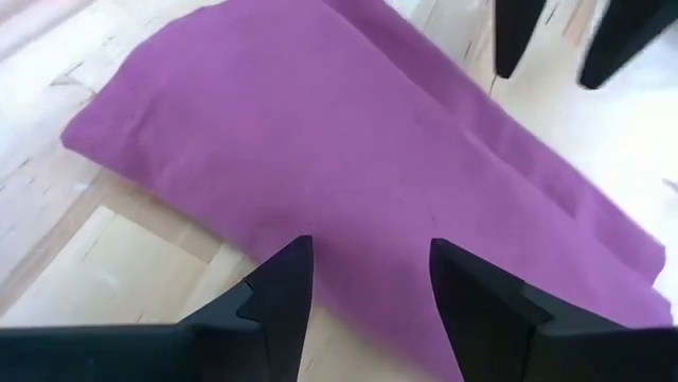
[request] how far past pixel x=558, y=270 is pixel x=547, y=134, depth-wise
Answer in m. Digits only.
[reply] 0.035
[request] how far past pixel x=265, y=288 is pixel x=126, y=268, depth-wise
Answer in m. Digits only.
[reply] 0.043
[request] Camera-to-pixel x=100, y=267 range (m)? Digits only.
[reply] 0.111
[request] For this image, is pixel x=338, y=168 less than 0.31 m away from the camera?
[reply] Yes.
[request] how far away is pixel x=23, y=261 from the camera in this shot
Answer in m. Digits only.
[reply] 0.106
